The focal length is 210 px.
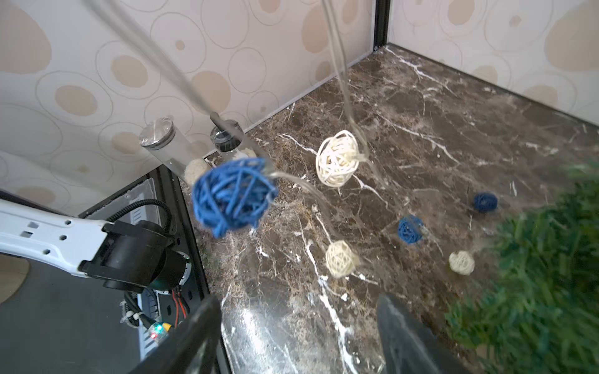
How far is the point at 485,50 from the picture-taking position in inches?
18.71

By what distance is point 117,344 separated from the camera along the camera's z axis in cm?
35.1

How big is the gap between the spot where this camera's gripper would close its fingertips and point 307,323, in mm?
256

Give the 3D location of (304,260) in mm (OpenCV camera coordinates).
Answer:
(10, 119, 357)

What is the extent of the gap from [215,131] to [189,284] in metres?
0.27

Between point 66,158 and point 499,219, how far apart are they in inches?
32.87

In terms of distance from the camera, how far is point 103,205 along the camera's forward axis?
53.8cm

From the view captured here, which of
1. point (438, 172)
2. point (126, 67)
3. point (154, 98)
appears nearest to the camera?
point (438, 172)

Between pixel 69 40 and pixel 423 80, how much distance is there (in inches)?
28.46

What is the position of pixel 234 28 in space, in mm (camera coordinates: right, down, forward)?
(-145, -331, 471)

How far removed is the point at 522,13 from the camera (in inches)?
15.78

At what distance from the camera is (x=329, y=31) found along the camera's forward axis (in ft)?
1.91

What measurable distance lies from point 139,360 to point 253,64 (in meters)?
0.60

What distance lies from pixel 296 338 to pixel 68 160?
0.59 m

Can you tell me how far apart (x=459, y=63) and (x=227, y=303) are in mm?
733

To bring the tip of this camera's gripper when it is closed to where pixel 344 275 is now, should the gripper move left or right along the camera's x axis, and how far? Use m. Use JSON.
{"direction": "right", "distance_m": 0.072}

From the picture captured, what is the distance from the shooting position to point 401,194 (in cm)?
38.0

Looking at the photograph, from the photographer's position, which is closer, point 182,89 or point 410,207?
point 410,207

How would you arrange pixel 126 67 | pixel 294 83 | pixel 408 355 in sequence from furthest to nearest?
pixel 294 83 > pixel 126 67 > pixel 408 355

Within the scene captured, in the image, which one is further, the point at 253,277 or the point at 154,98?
the point at 154,98

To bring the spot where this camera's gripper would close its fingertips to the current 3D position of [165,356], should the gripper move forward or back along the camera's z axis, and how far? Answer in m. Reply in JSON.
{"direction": "back", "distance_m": 0.032}

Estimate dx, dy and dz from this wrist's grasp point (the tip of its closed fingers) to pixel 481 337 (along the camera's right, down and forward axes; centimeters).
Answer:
(13.1, 5.1, 5.5)

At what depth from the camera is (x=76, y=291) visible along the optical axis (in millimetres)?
420

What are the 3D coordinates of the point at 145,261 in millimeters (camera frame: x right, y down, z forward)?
(-208, 96, 284)

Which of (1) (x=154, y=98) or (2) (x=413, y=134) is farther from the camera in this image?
(1) (x=154, y=98)

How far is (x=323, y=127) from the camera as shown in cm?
51.4

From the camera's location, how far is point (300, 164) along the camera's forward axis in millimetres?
469
